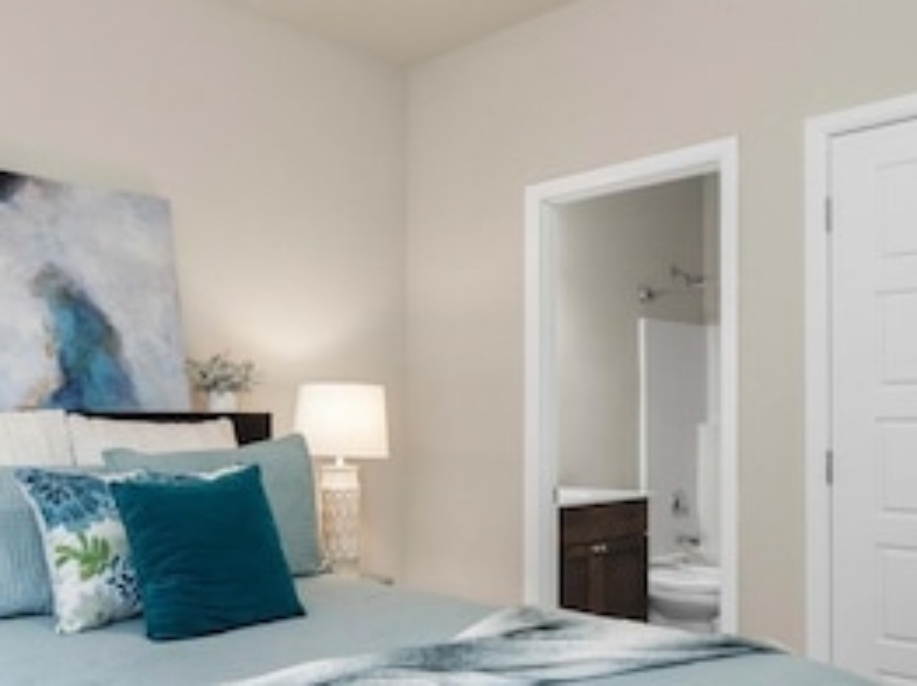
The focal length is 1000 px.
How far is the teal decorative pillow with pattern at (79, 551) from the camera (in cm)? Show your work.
Edge pixels: (60, 469), (102, 628)
Physical size ≈ 35.6 cm
Size in pixels = √((102 − 60)² + (628 − 469)²) = 164 px
Depth = focal length × physical size ÷ size in pixels = 1000 × 35.6 ÷ 164 = 217.1 cm
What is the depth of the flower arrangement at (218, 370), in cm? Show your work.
Edge pixels: (190, 373), (256, 372)
Physical size ≈ 22.9 cm
Size in pixels = √((256 − 190)² + (373 − 372)²) = 66 px
Depth = focal length × physical size ÷ size in pixels = 1000 × 22.9 ÷ 66 = 347.0 cm
